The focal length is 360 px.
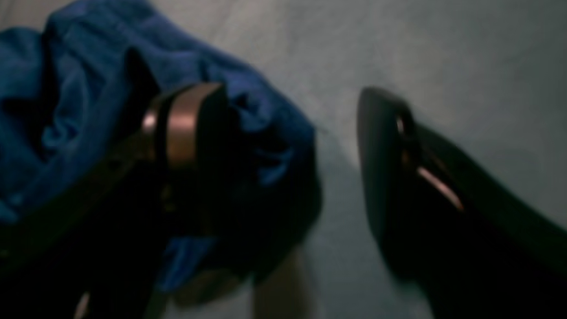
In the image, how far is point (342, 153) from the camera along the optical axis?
0.405ft

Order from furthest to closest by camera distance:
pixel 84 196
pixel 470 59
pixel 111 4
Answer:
pixel 111 4, pixel 470 59, pixel 84 196

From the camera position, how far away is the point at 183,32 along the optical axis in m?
0.154

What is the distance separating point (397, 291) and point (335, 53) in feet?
0.270

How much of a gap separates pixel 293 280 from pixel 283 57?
84mm

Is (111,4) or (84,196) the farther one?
(111,4)

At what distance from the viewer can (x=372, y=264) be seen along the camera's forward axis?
0.116 m

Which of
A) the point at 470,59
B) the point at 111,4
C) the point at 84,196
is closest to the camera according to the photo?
the point at 84,196

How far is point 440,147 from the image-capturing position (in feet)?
0.265

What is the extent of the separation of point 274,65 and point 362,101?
0.143ft

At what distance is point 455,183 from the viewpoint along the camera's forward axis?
7.0cm

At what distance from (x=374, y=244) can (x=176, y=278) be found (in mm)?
76

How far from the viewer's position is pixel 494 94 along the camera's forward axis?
0.330ft

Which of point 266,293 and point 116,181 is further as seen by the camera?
point 266,293

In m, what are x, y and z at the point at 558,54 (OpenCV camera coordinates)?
(0.076, -0.029, 0.093)

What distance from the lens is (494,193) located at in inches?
2.63

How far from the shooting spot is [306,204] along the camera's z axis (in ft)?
0.423

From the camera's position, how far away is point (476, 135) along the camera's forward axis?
103 mm

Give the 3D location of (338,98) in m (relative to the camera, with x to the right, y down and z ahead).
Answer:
(0.020, -0.022, 0.125)

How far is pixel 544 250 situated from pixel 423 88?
0.068m

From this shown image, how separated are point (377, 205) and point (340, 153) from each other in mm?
34

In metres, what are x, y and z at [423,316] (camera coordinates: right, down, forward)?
(0.041, 0.046, 0.107)

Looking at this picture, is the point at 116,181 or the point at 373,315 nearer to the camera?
the point at 116,181
